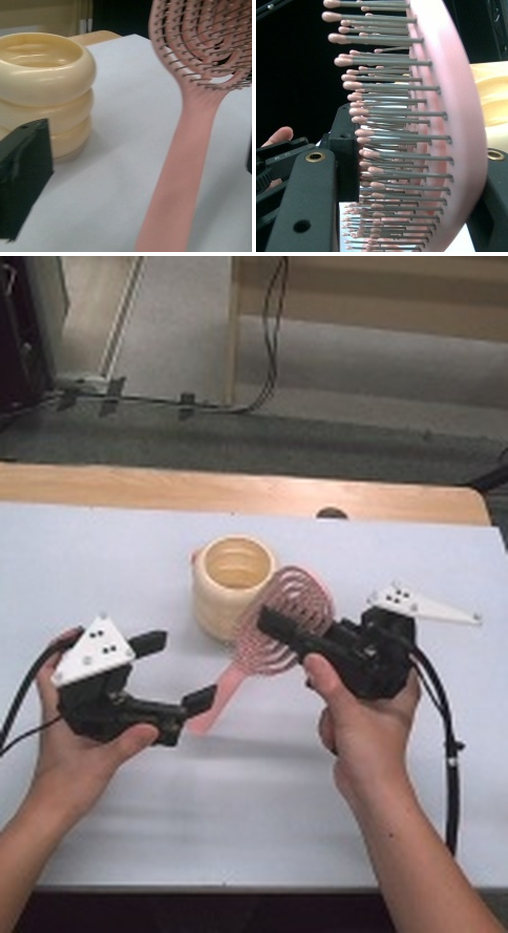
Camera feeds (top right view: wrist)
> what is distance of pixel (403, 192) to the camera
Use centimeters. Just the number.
8.2
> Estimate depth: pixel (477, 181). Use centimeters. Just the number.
6.3
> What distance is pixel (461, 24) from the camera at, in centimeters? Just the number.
135.8
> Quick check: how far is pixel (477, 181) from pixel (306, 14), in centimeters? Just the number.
121.9
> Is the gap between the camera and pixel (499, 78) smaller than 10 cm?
nope
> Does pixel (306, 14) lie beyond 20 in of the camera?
yep
